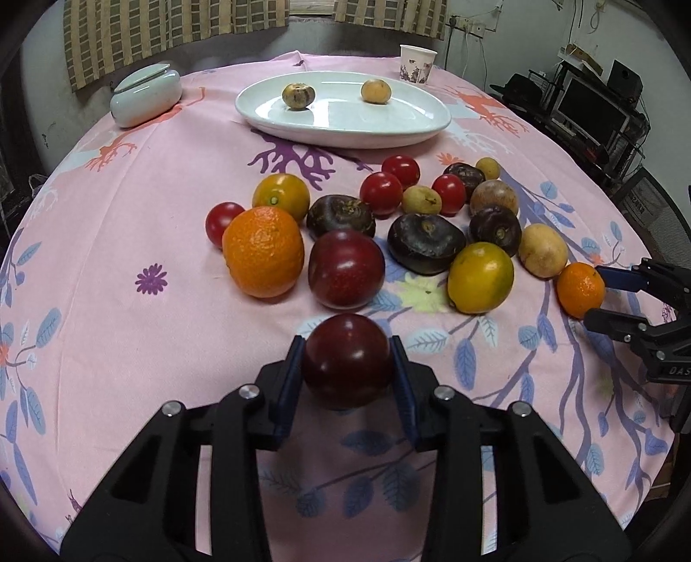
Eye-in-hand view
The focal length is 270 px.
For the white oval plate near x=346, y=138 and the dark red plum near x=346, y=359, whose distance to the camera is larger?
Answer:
The white oval plate is deeper.
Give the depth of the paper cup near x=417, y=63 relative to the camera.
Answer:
Looks like 14.1 inches.
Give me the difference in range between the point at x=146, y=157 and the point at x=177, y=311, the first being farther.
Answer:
Close to 3.3 inches.
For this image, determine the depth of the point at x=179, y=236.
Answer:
Its depth is about 6.3 inches.
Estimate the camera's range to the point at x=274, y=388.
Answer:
The point at x=274, y=388 sits about 3.2 inches away.
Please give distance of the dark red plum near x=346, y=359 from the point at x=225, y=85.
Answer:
Around 18.6 inches.
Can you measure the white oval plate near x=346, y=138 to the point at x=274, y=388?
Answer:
Straight line: 7.4 inches.
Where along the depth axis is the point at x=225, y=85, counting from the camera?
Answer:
Estimated at 13.2 inches.
